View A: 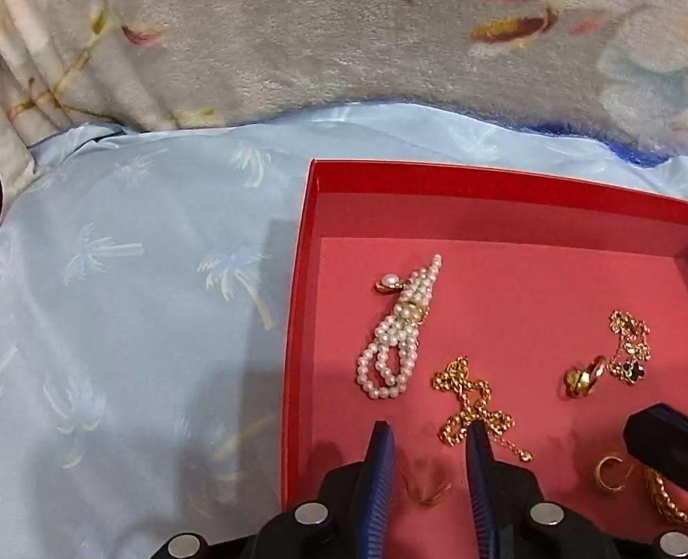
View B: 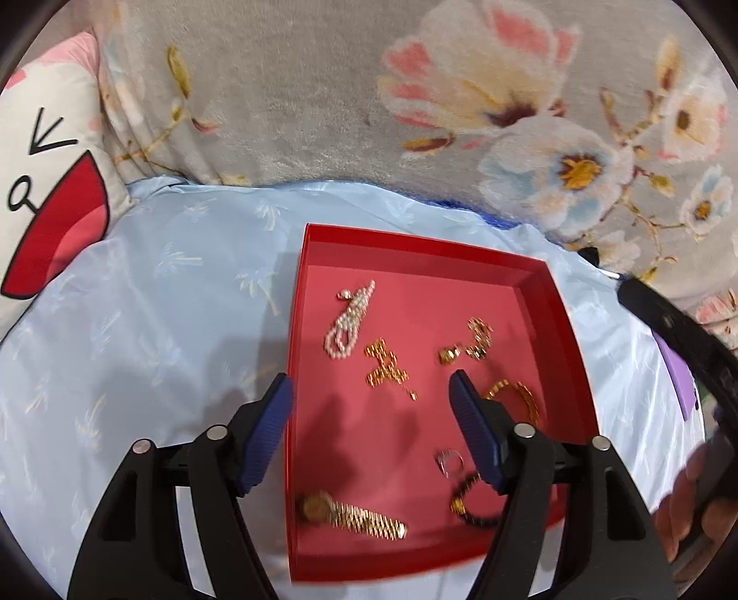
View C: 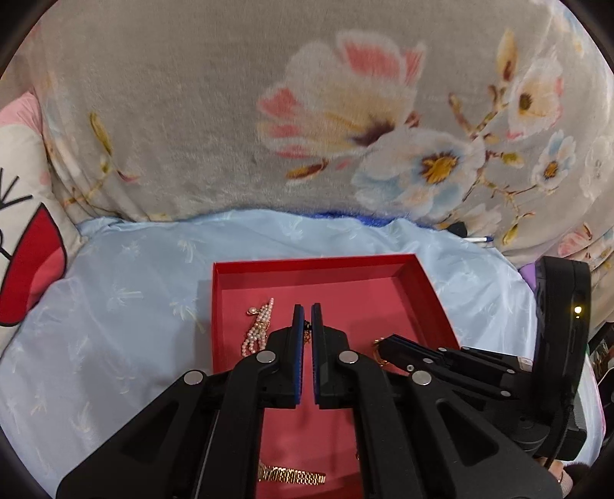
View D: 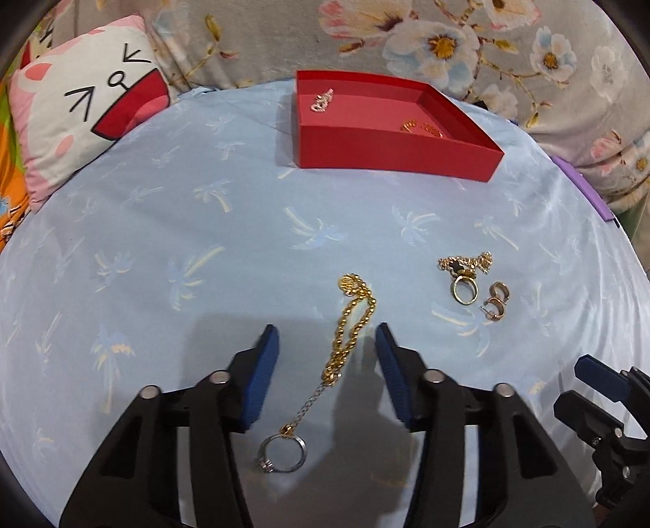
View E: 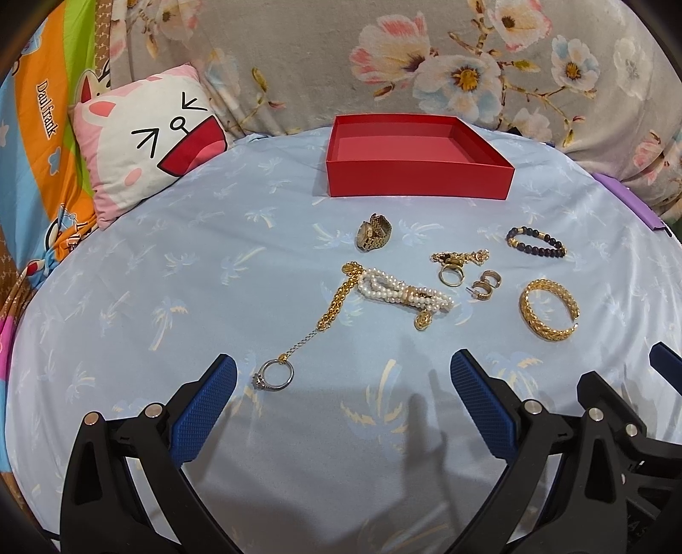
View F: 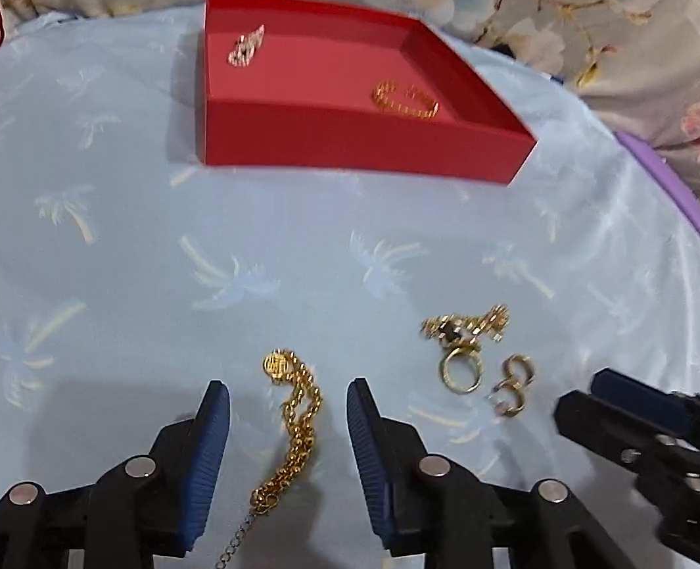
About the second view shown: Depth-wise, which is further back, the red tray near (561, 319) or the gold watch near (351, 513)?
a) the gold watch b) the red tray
b
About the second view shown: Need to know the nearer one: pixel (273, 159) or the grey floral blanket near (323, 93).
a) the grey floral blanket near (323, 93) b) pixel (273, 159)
a
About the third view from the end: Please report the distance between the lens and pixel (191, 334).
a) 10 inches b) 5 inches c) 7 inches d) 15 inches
b
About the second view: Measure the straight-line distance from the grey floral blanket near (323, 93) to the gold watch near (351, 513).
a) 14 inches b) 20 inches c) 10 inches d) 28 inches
a
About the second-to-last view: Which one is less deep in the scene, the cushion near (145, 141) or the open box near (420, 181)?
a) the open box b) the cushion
a
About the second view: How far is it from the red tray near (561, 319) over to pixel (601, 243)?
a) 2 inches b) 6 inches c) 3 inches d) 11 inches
d
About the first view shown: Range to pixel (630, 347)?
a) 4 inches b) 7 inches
b
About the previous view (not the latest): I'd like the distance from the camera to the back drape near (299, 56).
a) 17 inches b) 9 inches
a
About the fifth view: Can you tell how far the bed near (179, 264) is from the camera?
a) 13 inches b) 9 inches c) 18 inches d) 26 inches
b
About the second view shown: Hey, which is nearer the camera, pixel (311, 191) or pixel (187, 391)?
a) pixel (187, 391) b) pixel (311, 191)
a
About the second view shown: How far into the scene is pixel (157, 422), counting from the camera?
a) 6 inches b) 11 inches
a
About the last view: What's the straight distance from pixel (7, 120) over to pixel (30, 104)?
1 inch
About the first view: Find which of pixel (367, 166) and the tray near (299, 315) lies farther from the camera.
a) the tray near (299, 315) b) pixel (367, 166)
b
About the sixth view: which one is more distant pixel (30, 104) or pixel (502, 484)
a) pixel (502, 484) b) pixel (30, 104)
b
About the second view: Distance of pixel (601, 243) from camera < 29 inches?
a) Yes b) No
a
